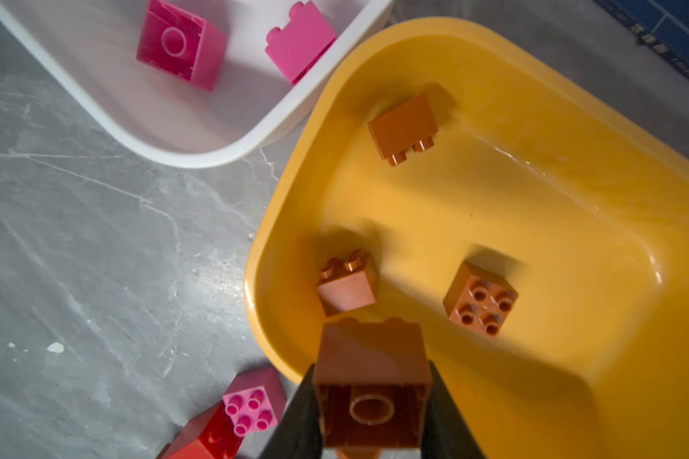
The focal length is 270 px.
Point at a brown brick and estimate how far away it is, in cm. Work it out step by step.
Position in the image: (370, 361)
Edges: (313, 383), (431, 384)
Size in pixels = sqrt((431 - 313)**2 + (384 - 383)**2) = 118 px
Physical size ~ 3.1 cm
Depth = focal length * physical size / size in pixels = 270 * 3.1 / 118 = 7.1 cm
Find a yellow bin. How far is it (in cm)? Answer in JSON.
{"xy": [529, 204], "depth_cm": 17.4}
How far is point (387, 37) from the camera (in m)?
0.10
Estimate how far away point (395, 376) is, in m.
0.07
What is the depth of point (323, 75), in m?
0.11
